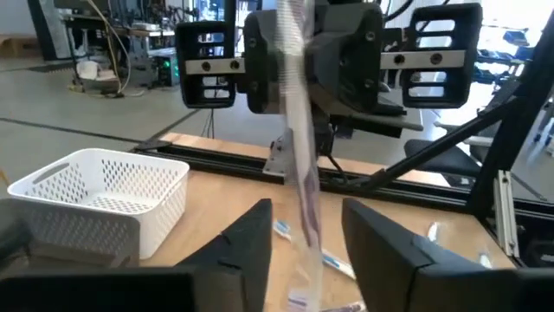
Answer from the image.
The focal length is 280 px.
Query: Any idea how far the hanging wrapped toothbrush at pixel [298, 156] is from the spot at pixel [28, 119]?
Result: Just about 383.4 cm.
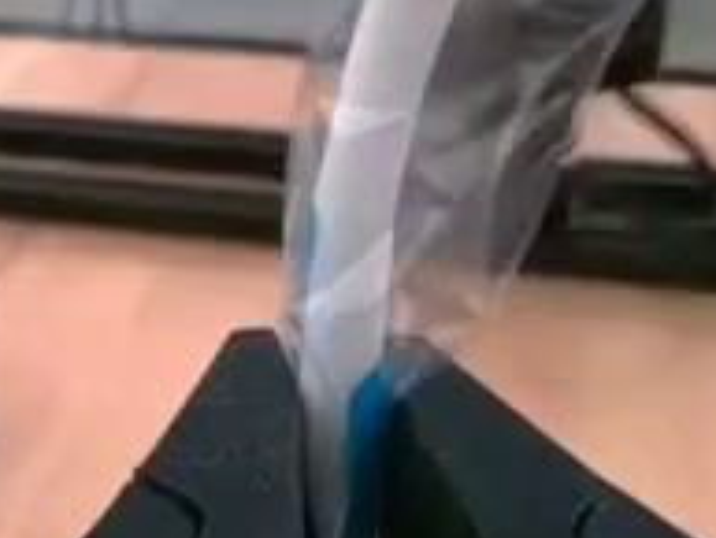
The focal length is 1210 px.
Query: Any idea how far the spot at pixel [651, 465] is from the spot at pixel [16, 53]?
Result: Just about 44.9 cm.
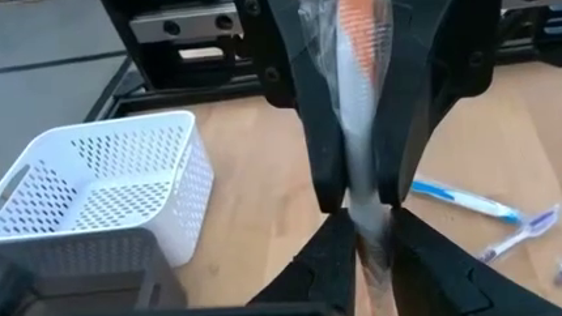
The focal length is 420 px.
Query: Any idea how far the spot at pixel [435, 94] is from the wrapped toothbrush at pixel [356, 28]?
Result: Just about 4.6 cm.
